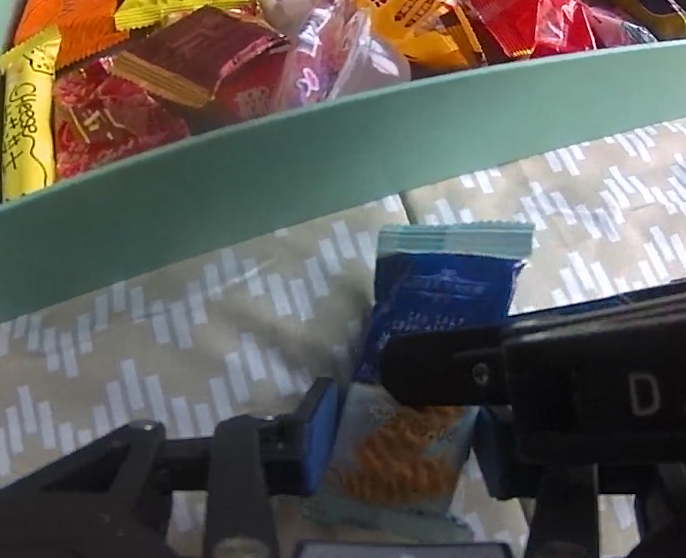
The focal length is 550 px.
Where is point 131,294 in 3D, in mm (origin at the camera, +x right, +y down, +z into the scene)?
(-75, 6, 184)

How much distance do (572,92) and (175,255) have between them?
158 mm

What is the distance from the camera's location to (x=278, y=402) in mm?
171

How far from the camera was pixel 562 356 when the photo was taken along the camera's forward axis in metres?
0.070

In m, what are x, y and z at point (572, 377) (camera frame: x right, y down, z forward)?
(0.031, 0.014, 0.069)

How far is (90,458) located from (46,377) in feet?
0.337

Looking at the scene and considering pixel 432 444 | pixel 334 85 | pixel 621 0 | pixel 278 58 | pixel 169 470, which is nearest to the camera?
pixel 169 470

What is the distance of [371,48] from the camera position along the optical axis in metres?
0.197

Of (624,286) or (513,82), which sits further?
(624,286)

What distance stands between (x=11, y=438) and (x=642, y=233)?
0.838 feet

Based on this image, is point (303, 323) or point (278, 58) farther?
point (278, 58)

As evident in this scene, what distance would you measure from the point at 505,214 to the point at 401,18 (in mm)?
91

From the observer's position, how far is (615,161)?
0.724ft

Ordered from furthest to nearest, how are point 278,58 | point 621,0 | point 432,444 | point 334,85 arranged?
point 621,0
point 278,58
point 334,85
point 432,444

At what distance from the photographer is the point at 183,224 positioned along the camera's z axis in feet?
0.573

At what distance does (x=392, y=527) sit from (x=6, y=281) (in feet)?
0.474

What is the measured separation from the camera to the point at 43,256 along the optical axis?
0.159m

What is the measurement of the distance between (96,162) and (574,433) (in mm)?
192

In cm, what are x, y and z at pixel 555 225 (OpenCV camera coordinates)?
(8.4, -2.1, 20.6)

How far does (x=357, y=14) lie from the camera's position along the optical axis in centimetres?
19.5

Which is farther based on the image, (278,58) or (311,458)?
(278,58)

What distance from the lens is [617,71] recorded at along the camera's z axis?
0.182 meters

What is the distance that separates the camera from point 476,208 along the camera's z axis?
0.208 m
